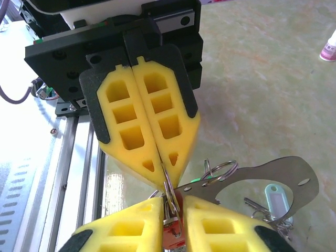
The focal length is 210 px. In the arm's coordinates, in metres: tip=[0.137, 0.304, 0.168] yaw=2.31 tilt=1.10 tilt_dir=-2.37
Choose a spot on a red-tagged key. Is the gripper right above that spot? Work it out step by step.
Red-tagged key: pixel (172, 237)
Spot straight below the gripper: (173, 206)
Offset right in the picture ~ -0.002 m
Offset up in the picture ~ -0.009 m
Picture right, in the arm's axes = (cos(yaw), sin(yaw)) = (cos(2.31), sin(2.31)) = (-0.674, 0.739)
Picture up, in the arm's axes = (-sin(yaw), cos(yaw)) = (-0.739, -0.674)
Move = offset right * picture right + offset up * picture up = -0.002 * (-0.674, 0.739) + (-0.009) * (-0.739, -0.674) = (0.008, 0.005) m
Goal = tip + move = (0.137, 0.304) + (0.008, 0.005) = (0.145, 0.309) m
Distance to move = sqrt(0.008**2 + 0.005**2) = 0.009 m
Lined up (within 0.02 m)? 0.009 < 0.02, so yes
